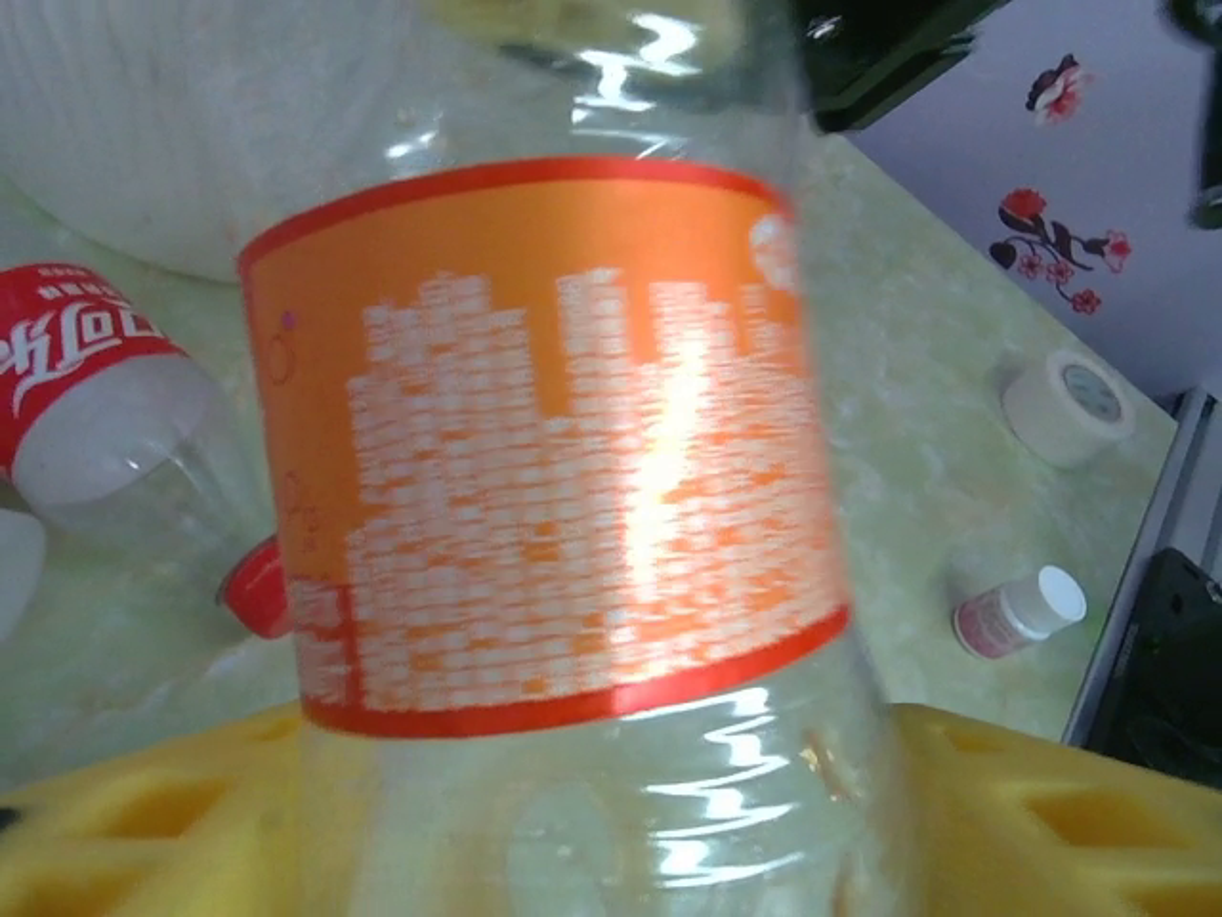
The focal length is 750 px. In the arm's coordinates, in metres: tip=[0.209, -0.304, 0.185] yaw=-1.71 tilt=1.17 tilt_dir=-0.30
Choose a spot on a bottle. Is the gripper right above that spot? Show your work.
Bottle: pixel (556, 440)
Spot straight below the gripper: (619, 692)
Offset right in the image ≈ -0.022 m
Offset up in the image ≈ 0.005 m
Image right, in the arm's axes = (cos(yaw), sin(yaw)) = (cos(-1.71), sin(-1.71)) = (-0.139, -0.990)
Image up, in the arm's axes = (-sin(yaw), cos(yaw)) = (0.990, -0.139)
Move = offset right · image right + offset up · image up = -0.022 · (-0.139, -0.990) + 0.005 · (0.990, -0.139) = (0.008, 0.021) m
Goal = tip + move = (0.209, -0.304) + (0.008, 0.021) = (0.217, -0.283) m
Length of the move = √(0.008² + 0.021²) = 0.022 m
Lined up (within 0.02 m)? 0.022 ≥ 0.02, so no
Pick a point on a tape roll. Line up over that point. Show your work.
Tape roll: pixel (1068, 402)
Spot straight below the gripper: (619, 692)
Offset right in the image ≈ 0.330 m
Offset up in the image ≈ 0.256 m
Image right, in the arm's axes = (cos(yaw), sin(yaw)) = (cos(-1.71), sin(-1.71)) = (-0.139, -0.990)
Image up, in the arm's axes = (-sin(yaw), cos(yaw)) = (0.990, -0.139)
Move = offset right · image right + offset up · image up = 0.330 · (-0.139, -0.990) + 0.256 · (0.990, -0.139) = (0.208, -0.362) m
Goal = tip + move = (0.209, -0.304) + (0.208, -0.362) = (0.417, -0.666) m
Length of the move = √(0.208² + (-0.362)²) = 0.418 m
Lined up to begin with (within 0.02 m)? 0.418 ≥ 0.02, so no
